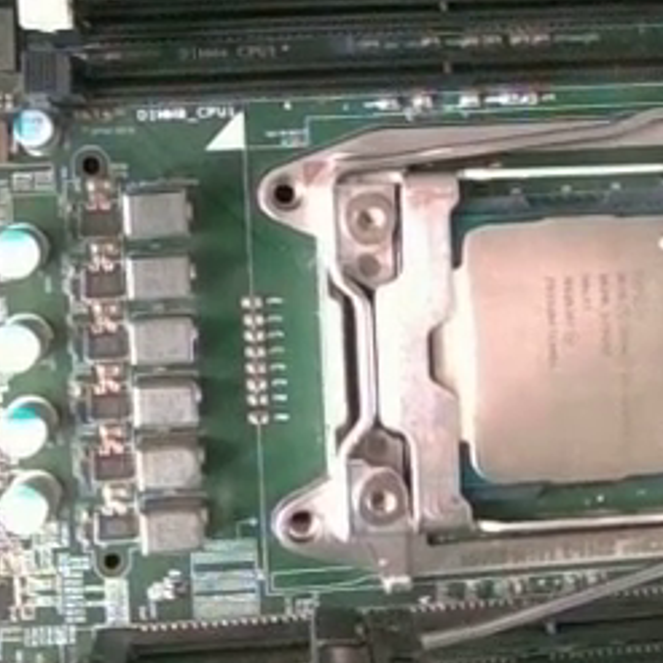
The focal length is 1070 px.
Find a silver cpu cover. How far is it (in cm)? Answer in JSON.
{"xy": [624, 342], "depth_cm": 17.4}
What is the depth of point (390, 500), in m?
0.174
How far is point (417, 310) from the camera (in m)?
0.173
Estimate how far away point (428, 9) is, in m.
0.178
